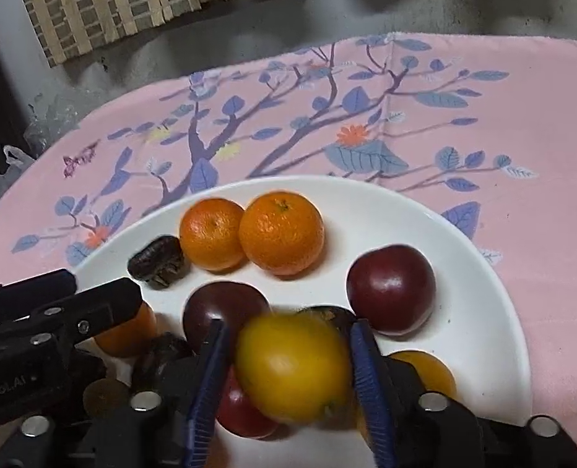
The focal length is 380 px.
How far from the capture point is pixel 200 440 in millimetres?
73

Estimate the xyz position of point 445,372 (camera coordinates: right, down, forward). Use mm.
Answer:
(53, 47, 116)

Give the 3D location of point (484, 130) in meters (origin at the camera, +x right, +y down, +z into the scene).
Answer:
(0.154, -0.082, 0.264)

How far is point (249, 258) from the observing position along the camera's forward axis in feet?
0.671

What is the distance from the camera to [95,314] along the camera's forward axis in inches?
5.19

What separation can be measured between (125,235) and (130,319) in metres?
0.087

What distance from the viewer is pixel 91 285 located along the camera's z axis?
0.223 meters

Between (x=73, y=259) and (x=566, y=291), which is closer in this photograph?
(x=566, y=291)

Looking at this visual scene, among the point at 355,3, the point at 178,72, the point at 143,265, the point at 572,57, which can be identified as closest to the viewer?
the point at 143,265

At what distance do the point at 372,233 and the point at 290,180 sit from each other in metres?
0.065

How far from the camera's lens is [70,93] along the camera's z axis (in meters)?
1.034

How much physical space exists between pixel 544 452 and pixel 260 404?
78mm

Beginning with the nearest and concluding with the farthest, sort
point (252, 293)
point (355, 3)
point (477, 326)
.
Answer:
point (477, 326), point (252, 293), point (355, 3)

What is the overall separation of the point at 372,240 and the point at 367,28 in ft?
2.625

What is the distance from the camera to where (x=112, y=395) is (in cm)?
14.8

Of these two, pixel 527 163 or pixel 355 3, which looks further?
pixel 355 3

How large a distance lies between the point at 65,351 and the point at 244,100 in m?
0.355

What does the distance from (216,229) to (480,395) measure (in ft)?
0.517

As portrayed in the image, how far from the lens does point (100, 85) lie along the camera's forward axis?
109.5 centimetres

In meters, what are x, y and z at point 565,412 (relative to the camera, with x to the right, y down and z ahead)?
(0.114, 0.074, 0.113)

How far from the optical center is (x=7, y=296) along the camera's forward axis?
0.505ft

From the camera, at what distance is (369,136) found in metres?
0.287
